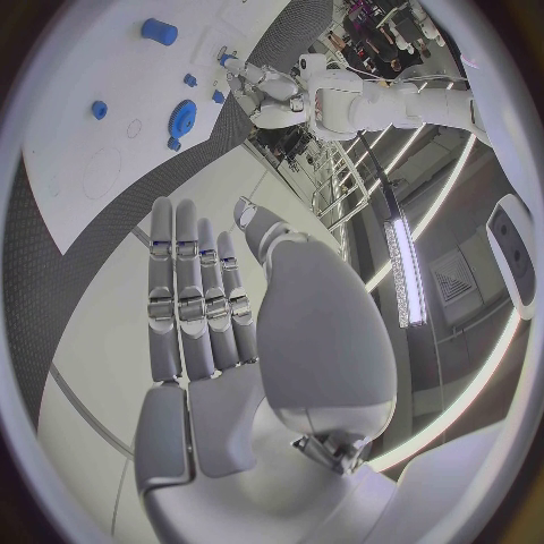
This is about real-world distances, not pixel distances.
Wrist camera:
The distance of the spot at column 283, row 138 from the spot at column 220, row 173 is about 98.6 cm.
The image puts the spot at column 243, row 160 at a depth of 120.0 cm.
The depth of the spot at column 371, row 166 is 270.4 cm.
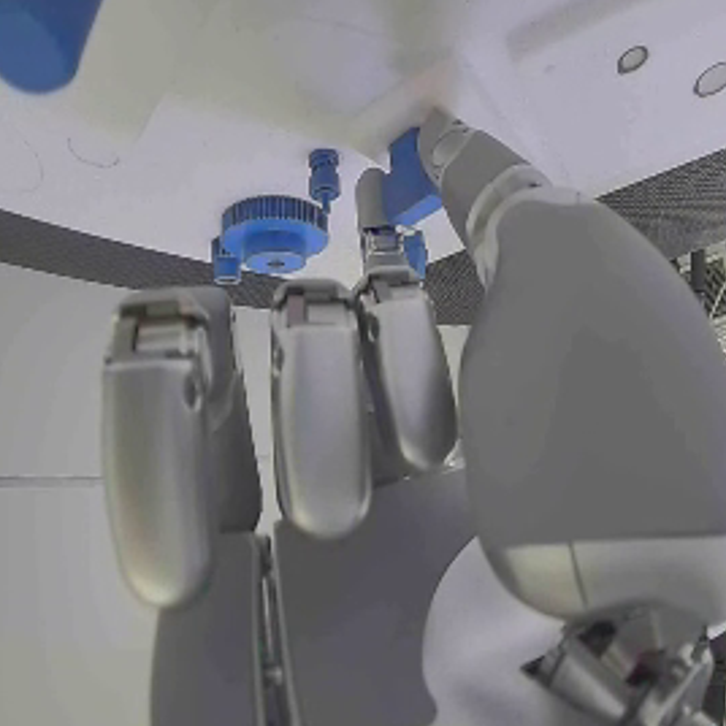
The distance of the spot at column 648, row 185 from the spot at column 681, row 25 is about 16.3 cm.
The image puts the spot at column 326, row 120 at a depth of 13.1 cm.
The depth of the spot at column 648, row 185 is 19.4 cm.
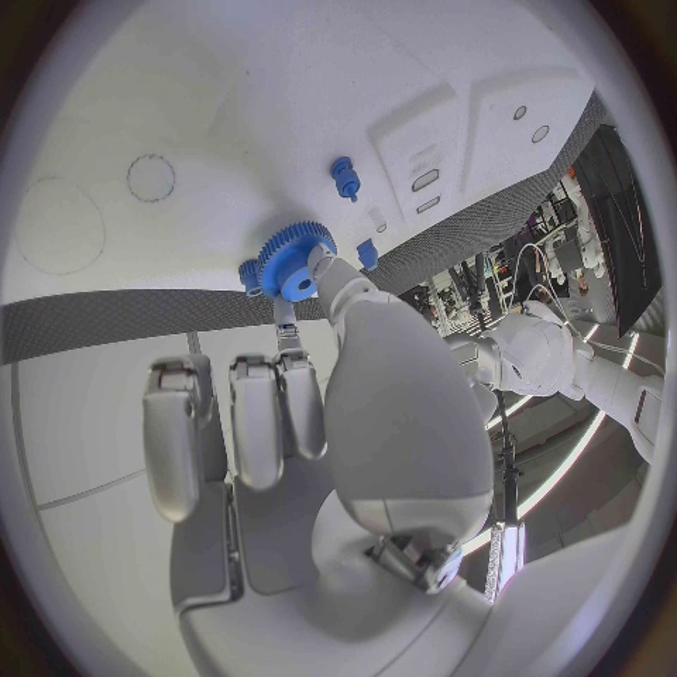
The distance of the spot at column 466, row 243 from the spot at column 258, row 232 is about 40.3 cm.
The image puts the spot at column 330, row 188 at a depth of 11.2 cm.
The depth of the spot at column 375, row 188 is 12.3 cm.
